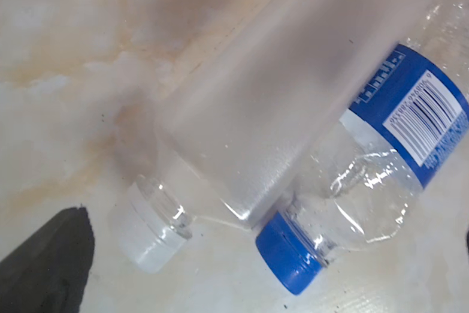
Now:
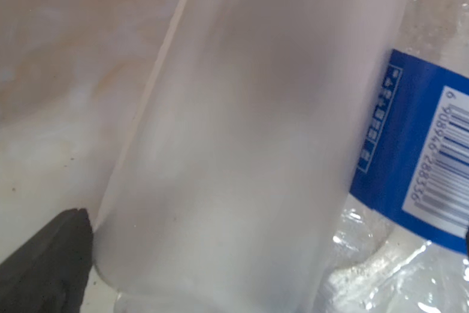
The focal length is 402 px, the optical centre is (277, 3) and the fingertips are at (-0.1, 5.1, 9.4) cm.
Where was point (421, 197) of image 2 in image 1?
[395, 122]
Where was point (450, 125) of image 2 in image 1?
[423, 91]
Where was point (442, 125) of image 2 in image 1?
[419, 89]
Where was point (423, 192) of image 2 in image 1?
[397, 119]
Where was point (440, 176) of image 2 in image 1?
[409, 115]
